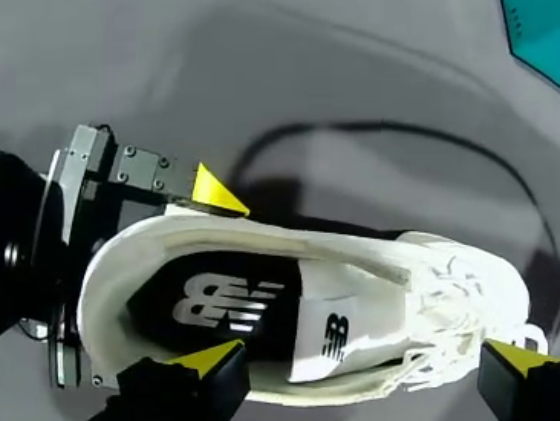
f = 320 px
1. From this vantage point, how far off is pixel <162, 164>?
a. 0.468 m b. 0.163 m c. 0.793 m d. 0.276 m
b.
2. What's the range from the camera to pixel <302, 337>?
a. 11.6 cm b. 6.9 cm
a.
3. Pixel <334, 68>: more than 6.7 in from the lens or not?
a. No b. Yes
b.
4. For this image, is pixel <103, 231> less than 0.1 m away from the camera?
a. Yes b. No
b.
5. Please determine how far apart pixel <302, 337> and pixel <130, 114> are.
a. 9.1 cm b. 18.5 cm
b.
